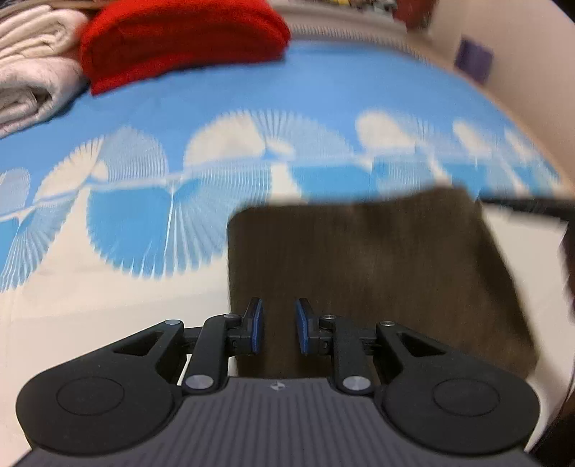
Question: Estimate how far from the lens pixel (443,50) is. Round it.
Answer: 98 cm

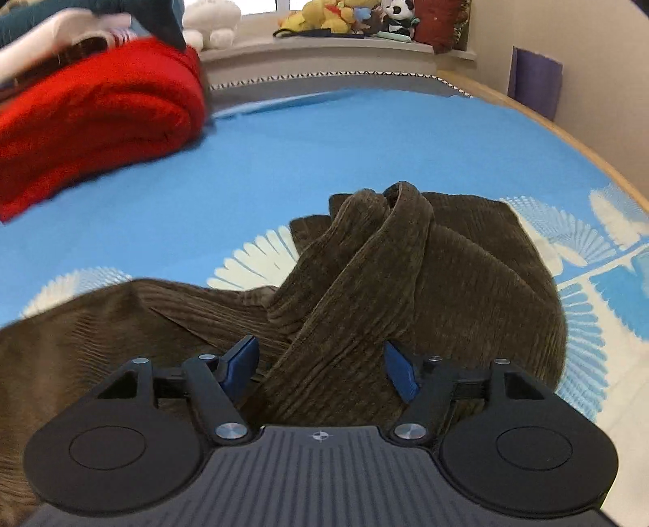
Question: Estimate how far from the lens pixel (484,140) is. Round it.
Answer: 51 cm

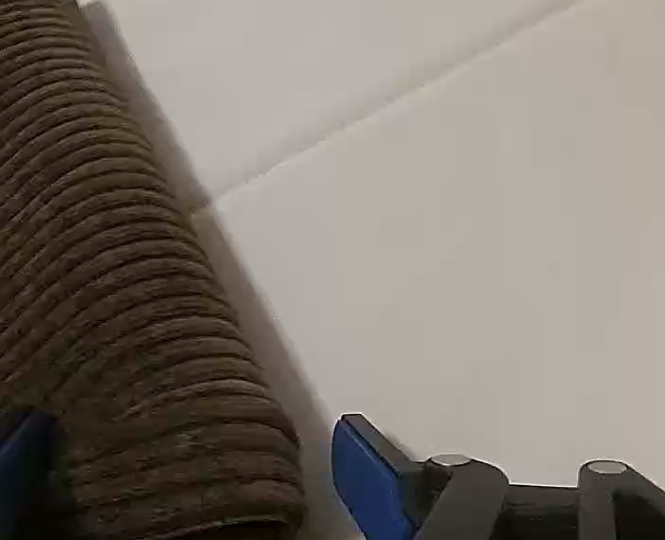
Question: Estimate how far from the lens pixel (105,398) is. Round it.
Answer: 14 cm

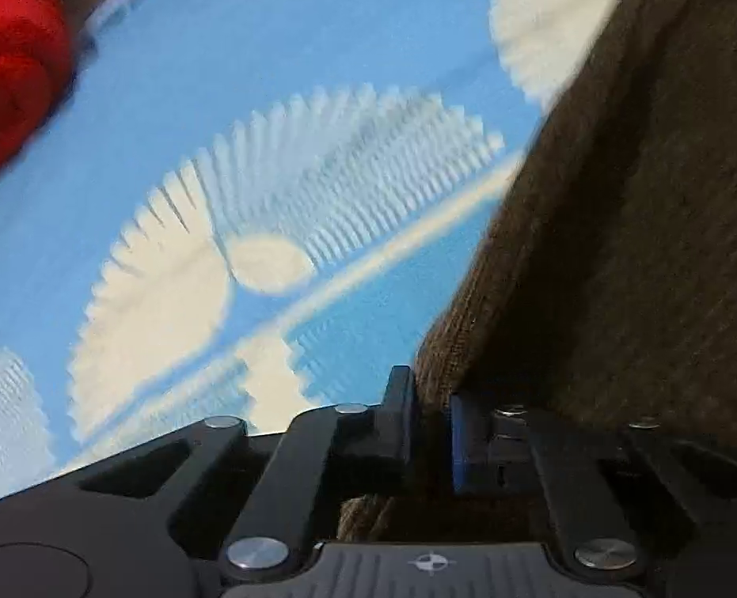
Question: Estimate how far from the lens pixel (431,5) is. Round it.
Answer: 33 cm

